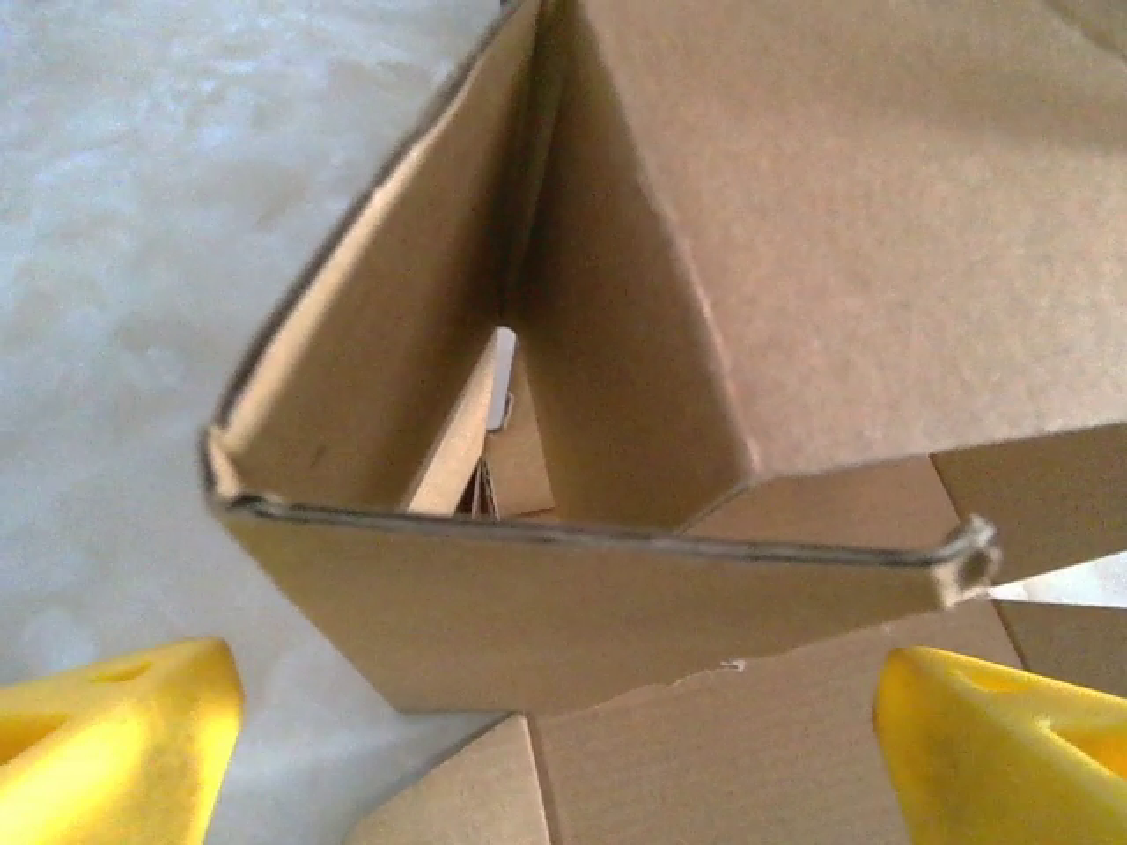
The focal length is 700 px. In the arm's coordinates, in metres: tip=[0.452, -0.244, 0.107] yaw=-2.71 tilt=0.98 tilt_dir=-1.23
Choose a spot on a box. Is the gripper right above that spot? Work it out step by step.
Box: at (796, 247)
Going straight down, the gripper lands at: (557, 681)
Gap right in the picture ≈ 0.009 m
Gap up in the picture ≈ 0.019 m
Picture right, in the arm's axes = (cos(yaw), sin(yaw)) = (cos(-2.71), sin(-2.71)) = (-0.908, -0.418)
Picture up, in the arm's axes = (-sin(yaw), cos(yaw)) = (0.418, -0.908)
Move = gap right × picture right + gap up × picture up = 0.009 × (-0.908, -0.418) + 0.019 × (0.418, -0.908) = (0.000, -0.021) m
Target = tip + move = (0.452, -0.244) + (0.000, -0.021) = (0.452, -0.265) m
Distance to move = √(0.000² + (-0.021)²) = 0.021 m
Lined up (within 0.02 m)? 0.021 ≥ 0.02, so no
